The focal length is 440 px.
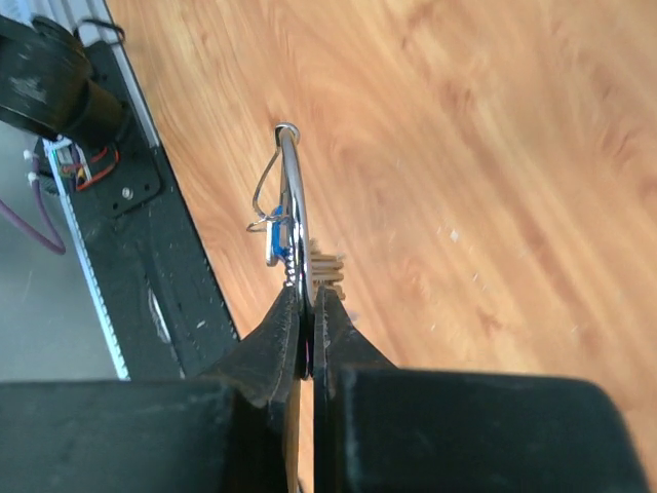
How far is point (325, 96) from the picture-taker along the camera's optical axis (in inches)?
16.47

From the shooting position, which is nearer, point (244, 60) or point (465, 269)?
point (465, 269)

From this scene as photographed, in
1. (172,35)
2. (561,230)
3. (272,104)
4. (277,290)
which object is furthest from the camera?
(172,35)

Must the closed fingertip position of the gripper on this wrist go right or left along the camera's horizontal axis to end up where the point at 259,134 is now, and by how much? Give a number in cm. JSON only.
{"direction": "left", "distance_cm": 5.5}

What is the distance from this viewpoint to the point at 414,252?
15.09 inches

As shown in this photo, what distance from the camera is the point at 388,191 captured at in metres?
0.395

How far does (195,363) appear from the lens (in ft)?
1.336

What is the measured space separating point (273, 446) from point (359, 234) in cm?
34.5

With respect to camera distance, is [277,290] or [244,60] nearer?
[277,290]

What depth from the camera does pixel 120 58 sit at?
47.1 cm

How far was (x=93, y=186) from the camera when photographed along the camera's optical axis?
1.477ft

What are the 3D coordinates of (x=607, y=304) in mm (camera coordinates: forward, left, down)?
(349, -215, 45)

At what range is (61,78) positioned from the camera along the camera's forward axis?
0.337 meters

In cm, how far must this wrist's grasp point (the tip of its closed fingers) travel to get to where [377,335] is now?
24.6

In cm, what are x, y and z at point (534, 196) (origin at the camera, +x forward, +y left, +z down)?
(36.9, -16.9, -4.1)

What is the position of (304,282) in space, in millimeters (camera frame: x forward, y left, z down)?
(135, 8, 11)

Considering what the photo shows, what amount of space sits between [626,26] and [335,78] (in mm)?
245

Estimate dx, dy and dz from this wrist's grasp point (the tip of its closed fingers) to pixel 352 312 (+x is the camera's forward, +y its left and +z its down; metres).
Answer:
(0.239, -0.034, 0.041)

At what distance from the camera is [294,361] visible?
8.7 centimetres

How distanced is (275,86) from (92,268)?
0.862 feet

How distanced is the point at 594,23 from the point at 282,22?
27.9 centimetres

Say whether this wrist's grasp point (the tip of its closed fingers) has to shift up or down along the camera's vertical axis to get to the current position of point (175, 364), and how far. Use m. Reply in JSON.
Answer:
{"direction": "down", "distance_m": 0.094}

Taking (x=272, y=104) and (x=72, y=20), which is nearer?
(x=272, y=104)

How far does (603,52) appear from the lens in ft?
1.222

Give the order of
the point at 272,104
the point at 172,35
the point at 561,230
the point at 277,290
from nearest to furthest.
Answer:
the point at 561,230 < the point at 277,290 < the point at 272,104 < the point at 172,35

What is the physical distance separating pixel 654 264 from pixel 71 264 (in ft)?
1.738

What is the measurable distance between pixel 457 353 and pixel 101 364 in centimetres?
33.9
